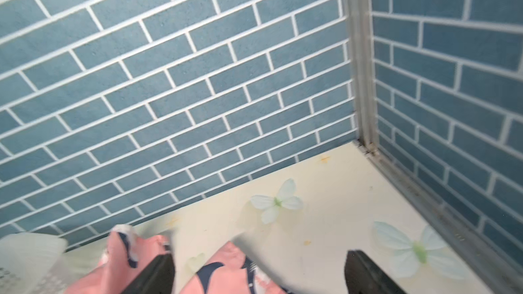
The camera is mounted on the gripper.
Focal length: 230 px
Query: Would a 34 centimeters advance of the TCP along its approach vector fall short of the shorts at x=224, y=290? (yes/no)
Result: No.
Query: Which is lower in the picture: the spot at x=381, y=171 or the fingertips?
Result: The fingertips.
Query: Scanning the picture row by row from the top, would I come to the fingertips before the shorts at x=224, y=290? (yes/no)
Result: Yes.
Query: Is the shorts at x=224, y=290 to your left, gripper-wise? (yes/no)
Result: Yes.
